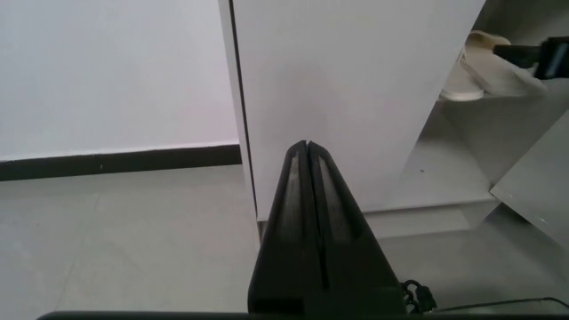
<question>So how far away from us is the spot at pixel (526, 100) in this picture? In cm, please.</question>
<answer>51.1 cm.</answer>
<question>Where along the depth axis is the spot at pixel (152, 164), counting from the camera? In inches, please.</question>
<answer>29.9 in.</answer>
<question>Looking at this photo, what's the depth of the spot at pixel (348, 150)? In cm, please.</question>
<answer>42.8 cm.</answer>
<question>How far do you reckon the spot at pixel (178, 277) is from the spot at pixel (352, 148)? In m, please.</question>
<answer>0.467 m.</answer>
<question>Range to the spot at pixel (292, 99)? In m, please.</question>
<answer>0.346 m.</answer>
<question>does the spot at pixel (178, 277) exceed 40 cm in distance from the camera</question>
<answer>Yep.</answer>
